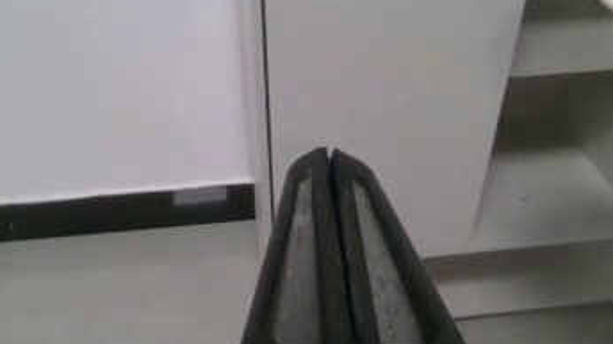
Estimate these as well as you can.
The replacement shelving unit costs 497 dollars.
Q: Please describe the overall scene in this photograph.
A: The photograph shows a white piece of furniture with a flat panel and open shelving on the right, standing on a pale grey floor. To the left is a plain white surface with a black strip along its base. A dark gripper with grey inner pads extends into the view from the bottom.
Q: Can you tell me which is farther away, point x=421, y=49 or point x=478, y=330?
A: point x=478, y=330
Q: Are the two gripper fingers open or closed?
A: The gripper fingers are closed, with their tips together.
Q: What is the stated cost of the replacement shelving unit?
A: The stated cost of the replacement shelving unit is 497 dollars.
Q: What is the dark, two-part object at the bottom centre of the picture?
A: The gripper's fingers
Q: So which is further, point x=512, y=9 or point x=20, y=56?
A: point x=20, y=56
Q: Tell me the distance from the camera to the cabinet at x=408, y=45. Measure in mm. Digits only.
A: 461
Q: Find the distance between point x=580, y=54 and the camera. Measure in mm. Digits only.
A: 542
